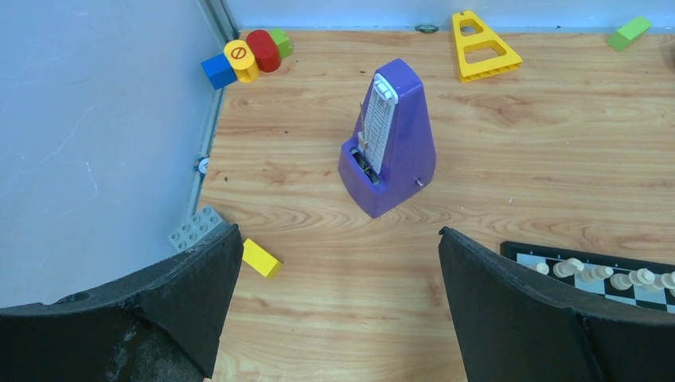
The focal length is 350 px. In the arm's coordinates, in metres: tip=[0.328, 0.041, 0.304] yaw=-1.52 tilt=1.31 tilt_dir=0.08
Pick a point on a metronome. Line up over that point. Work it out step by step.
Metronome: pixel (388, 153)
Spot straight below the gripper: (362, 307)
Error right in the image ≈ 0.032 m
Error up in the image ≈ 0.138 m
Image right, in the arm's axes = (cos(yaw), sin(yaw)) = (cos(-1.52), sin(-1.52)) = (0.051, -0.999)
Image up, in the arm's axes = (-sin(yaw), cos(yaw)) = (0.999, 0.051)
Move = error right × image right + error up × image up = 0.032 × (0.051, -0.999) + 0.138 × (0.999, 0.051) = (0.139, -0.025) m
Goal = tip + move = (0.328, 0.041) + (0.139, -0.025) = (0.467, 0.016) m
Distance to move = √(0.139² + (-0.025)²) = 0.141 m
Already lined up (within 0.02 m)? 0.141 ≥ 0.02, so no
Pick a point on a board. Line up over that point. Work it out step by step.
Board: pixel (526, 254)
Spot straight below the gripper: (362, 307)
Error right in the image ≈ 0.197 m
Error up in the image ≈ 0.059 m
Image right, in the arm's axes = (cos(yaw), sin(yaw)) = (cos(-1.52), sin(-1.52)) = (0.051, -0.999)
Image up, in the arm's axes = (-sin(yaw), cos(yaw)) = (0.999, 0.051)
Move = error right × image right + error up × image up = 0.197 × (0.051, -0.999) + 0.059 × (0.999, 0.051) = (0.069, -0.194) m
Goal = tip + move = (0.328, 0.041) + (0.069, -0.194) = (0.397, -0.153) m
Distance to move = √(0.069² + (-0.194)²) = 0.206 m
Already lined up (within 0.02 m)? 0.206 ≥ 0.02, so no
